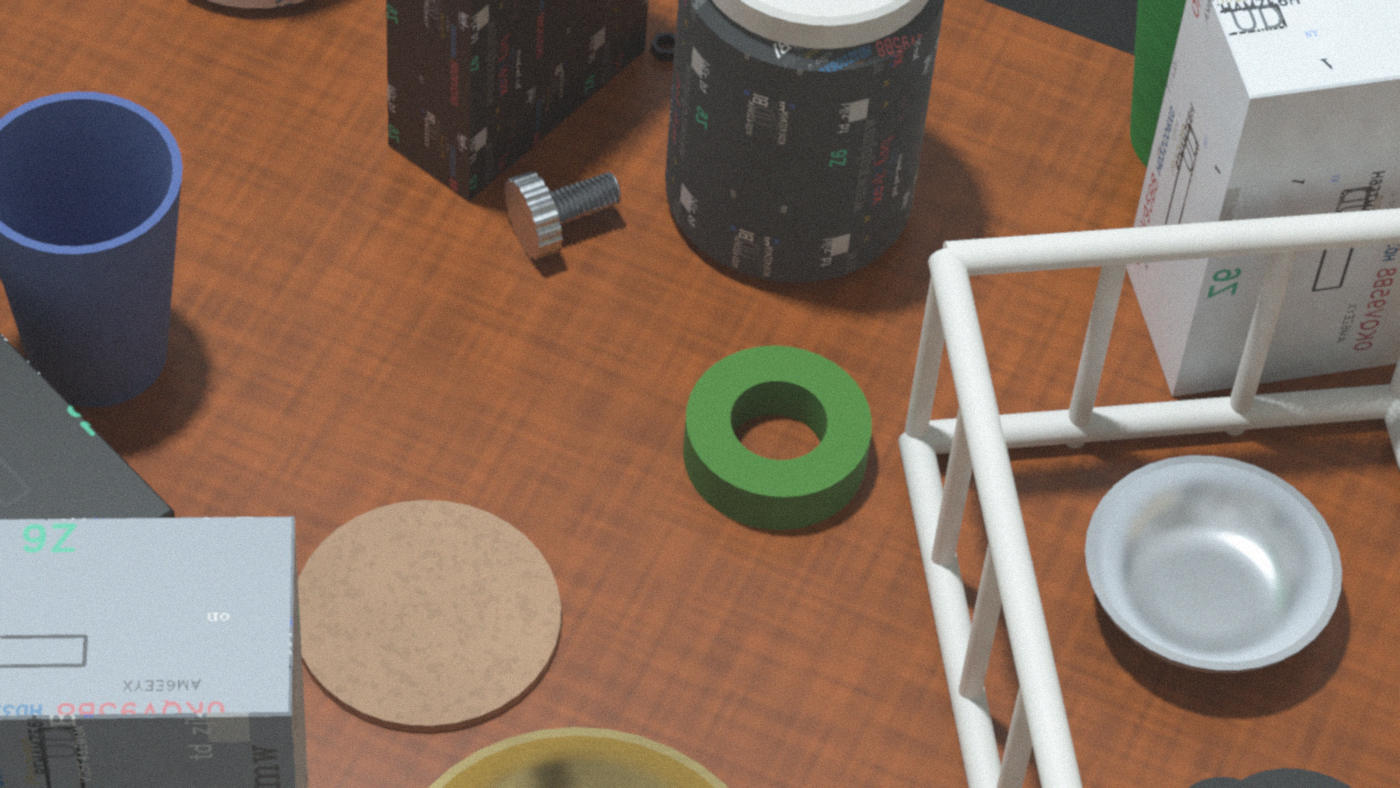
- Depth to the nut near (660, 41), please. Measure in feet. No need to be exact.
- 5 feet.
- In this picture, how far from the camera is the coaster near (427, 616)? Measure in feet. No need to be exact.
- 4 feet.
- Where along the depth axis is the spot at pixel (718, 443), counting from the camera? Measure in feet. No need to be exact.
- 4 feet.
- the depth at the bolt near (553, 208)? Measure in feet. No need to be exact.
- 4 feet.
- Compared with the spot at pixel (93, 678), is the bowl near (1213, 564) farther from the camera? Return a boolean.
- True
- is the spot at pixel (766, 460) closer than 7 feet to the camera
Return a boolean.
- True
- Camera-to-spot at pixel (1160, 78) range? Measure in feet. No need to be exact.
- 4 feet.
